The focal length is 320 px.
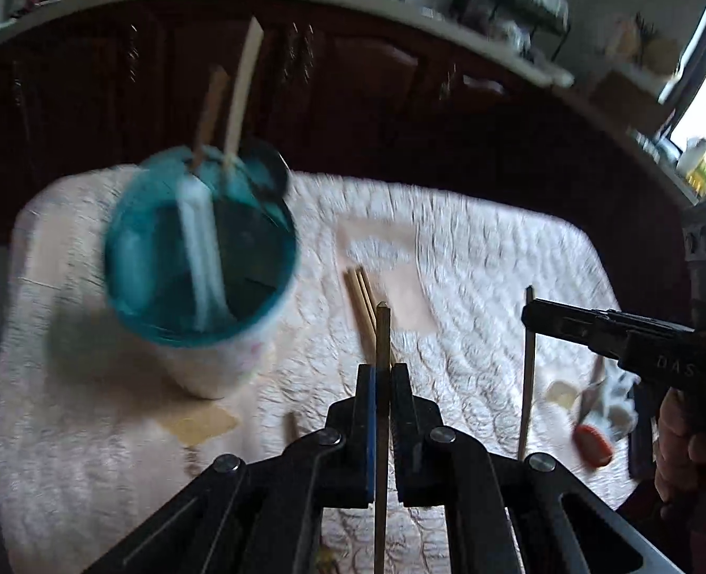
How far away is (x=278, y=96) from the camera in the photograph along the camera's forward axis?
0.716 metres

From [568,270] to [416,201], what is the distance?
296 millimetres

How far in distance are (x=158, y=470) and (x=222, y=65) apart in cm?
81.1

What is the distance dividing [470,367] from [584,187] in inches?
31.66

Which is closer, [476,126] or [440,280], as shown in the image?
[440,280]

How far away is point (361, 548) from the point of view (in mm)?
182

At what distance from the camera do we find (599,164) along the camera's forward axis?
26.71 inches

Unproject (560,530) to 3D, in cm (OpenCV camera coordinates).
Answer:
(3.9, 4.8, 3.9)

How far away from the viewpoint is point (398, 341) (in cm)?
31.1

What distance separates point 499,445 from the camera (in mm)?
261

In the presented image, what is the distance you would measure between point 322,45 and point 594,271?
0.776 meters

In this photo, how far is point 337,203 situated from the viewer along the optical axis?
0.347 metres

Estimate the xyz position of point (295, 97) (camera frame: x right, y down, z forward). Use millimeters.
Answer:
(-158, -491, 729)

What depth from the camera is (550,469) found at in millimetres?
57

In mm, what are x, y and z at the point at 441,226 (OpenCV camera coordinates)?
(109, -75, 385)

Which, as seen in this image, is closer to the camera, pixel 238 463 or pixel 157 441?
pixel 238 463

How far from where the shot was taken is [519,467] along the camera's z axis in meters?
0.065

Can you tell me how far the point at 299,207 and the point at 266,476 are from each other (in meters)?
0.297

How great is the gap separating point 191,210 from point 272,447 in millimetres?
176

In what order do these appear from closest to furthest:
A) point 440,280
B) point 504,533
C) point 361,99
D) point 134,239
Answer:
point 504,533 < point 134,239 < point 440,280 < point 361,99

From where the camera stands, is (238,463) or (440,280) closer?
(238,463)

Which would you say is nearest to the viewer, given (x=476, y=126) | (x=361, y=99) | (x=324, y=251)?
(x=324, y=251)

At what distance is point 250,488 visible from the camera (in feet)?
0.210
